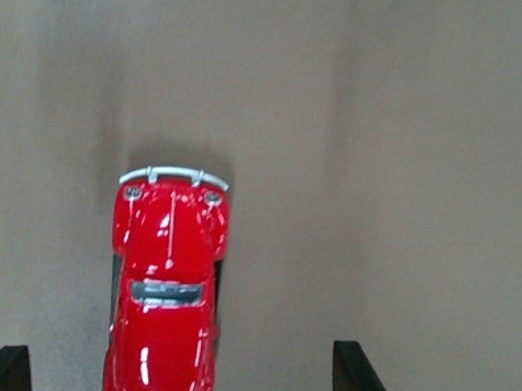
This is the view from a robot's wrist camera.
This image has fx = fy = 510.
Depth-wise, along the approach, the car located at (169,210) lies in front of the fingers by 3.5 centimeters.
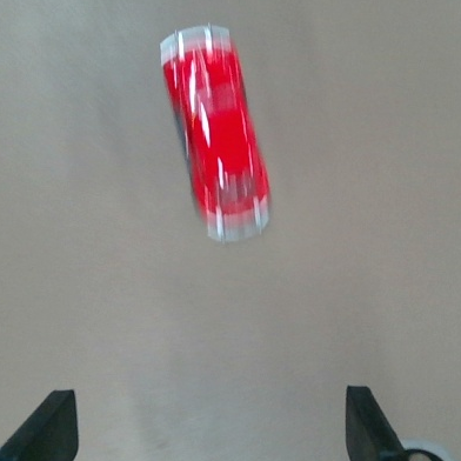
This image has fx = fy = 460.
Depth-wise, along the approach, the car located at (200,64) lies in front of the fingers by 10.4 centimeters.
